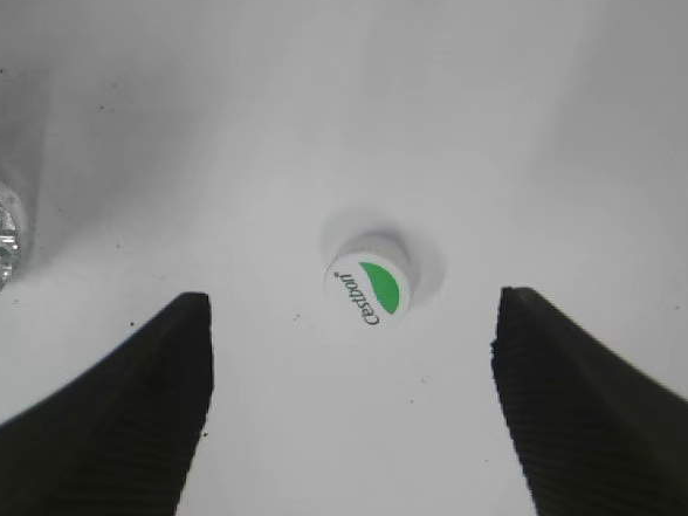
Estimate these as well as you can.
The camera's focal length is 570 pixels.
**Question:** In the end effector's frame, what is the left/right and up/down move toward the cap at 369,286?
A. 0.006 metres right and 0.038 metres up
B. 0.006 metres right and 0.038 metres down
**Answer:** B

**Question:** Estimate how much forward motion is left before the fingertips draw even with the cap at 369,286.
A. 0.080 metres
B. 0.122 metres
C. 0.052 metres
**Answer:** A

